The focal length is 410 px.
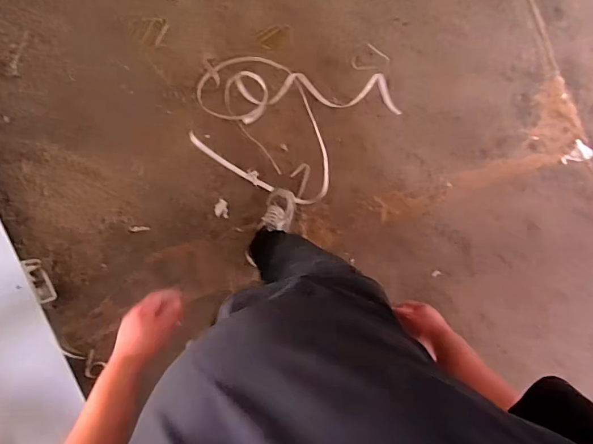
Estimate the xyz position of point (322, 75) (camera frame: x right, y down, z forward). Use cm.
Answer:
(9.6, -54.7, 153.7)

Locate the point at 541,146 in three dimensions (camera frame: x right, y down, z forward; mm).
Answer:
(966, -297, 1626)

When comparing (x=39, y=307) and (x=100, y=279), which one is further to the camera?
(x=100, y=279)

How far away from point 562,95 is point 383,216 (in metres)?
0.900

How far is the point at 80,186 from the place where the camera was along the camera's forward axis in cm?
147.6

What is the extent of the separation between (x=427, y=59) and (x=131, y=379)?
5.169ft

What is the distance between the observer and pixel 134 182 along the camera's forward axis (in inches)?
58.81

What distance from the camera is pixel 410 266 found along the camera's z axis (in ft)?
5.252

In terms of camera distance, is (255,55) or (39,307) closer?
(39,307)

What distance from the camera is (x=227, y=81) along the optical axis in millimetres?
1469

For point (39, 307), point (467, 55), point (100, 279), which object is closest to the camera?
point (39, 307)

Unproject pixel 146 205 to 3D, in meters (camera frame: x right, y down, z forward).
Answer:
(-0.546, -0.061, 1.499)

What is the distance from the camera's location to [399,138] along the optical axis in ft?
5.160

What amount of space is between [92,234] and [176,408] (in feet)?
4.394

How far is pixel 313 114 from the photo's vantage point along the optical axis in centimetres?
148.6

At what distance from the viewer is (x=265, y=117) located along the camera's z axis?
58.80 inches

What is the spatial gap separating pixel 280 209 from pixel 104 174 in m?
0.648

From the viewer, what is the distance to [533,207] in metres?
1.659

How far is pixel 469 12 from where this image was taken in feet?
5.414

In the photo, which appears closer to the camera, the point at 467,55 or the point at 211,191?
the point at 211,191

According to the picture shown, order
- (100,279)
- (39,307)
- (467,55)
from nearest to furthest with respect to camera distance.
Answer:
(39,307) → (100,279) → (467,55)

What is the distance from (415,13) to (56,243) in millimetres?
1604

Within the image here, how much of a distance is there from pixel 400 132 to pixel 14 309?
1444 millimetres
